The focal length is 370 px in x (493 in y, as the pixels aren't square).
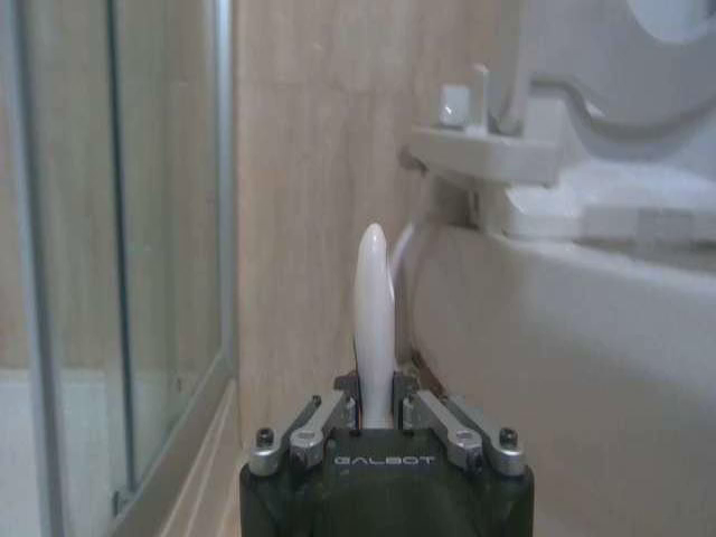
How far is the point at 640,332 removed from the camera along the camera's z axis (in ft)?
0.855

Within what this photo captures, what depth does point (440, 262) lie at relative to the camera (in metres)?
0.508

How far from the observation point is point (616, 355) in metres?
0.274

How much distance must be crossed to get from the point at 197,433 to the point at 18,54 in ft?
1.514

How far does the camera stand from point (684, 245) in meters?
0.440

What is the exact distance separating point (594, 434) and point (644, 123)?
0.335m

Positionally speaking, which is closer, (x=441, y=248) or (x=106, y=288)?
(x=106, y=288)

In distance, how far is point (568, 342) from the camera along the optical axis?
311mm

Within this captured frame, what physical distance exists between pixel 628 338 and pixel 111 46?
476mm

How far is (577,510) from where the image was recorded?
31.0cm

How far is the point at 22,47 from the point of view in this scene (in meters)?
0.258

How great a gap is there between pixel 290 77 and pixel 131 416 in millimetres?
495

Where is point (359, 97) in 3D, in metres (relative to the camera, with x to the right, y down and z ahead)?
(-0.006, -0.259, 0.698)

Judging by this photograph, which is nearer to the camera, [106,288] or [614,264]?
[614,264]

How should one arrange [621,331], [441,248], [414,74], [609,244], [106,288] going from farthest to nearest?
[414,74] > [441,248] > [609,244] > [106,288] > [621,331]

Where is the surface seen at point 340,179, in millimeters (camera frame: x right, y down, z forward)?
(-43, -141, 703)

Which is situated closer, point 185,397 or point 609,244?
point 609,244

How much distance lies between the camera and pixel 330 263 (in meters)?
0.711

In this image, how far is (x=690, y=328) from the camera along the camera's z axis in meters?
0.235

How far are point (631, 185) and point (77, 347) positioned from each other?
24.09 inches

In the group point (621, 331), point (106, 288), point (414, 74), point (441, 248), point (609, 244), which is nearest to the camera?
point (621, 331)

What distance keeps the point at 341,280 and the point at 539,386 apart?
1.429 feet

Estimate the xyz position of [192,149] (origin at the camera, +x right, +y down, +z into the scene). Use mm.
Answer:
(-275, -156, 587)
